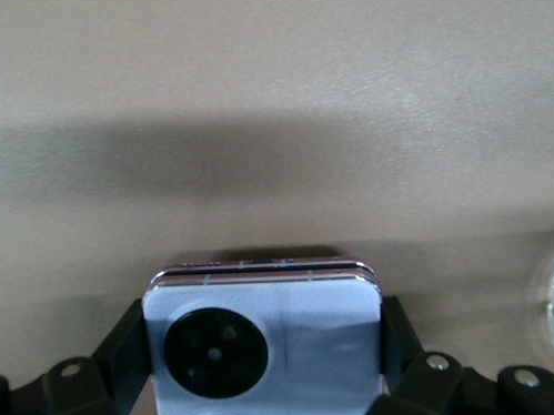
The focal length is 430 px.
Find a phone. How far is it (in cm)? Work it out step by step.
Pixel: (274, 337)
Opposite edges: (149, 337), (380, 337)
Size in pixels = 380 - 149 = 231 px
True size ≈ 7.1 cm
Distance = focal length * true size / size in pixels = 430 * 7.1 / 231 = 13.2 cm
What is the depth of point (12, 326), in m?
0.161
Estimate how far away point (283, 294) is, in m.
0.129
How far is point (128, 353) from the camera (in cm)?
12.5
